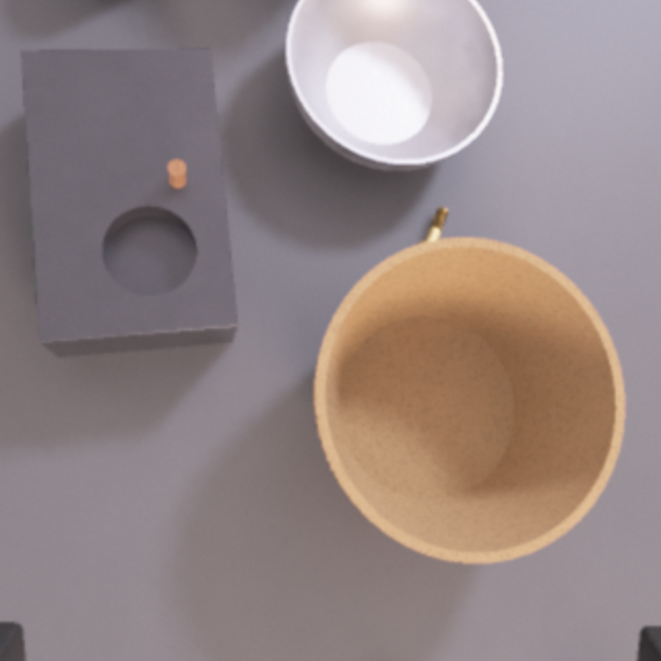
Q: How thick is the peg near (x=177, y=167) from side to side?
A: Approx. 1 centimeter
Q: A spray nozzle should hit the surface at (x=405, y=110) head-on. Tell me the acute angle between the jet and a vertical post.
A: Approx. 0 deg
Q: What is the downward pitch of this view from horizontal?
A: Approx. 76 deg
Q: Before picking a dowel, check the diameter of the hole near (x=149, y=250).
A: Approx. 5 centimeters
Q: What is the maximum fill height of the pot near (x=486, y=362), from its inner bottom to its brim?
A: Approx. 8 centimeters
